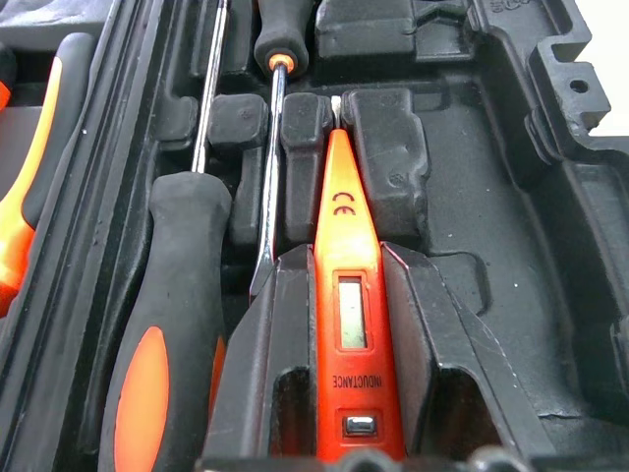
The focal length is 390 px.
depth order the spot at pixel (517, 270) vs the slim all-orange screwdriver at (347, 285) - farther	The spot at pixel (517, 270)
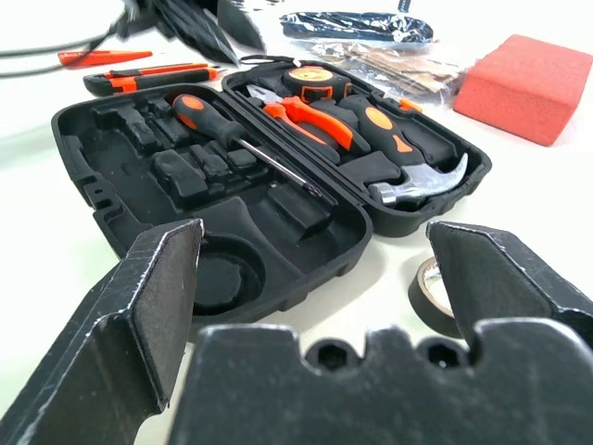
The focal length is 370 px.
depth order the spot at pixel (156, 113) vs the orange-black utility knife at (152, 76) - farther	The orange-black utility knife at (152, 76)
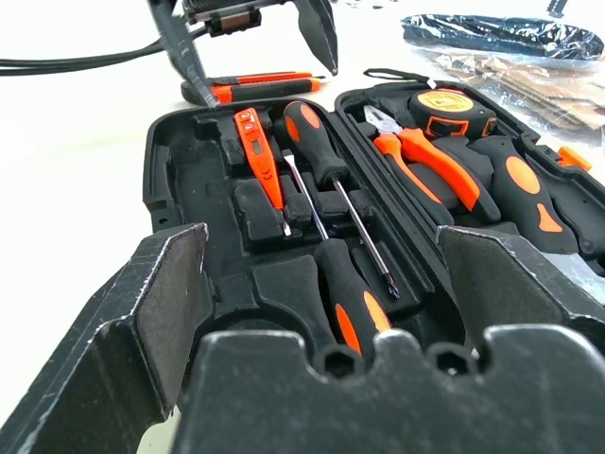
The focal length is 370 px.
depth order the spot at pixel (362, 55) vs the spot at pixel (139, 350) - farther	The spot at pixel (362, 55)
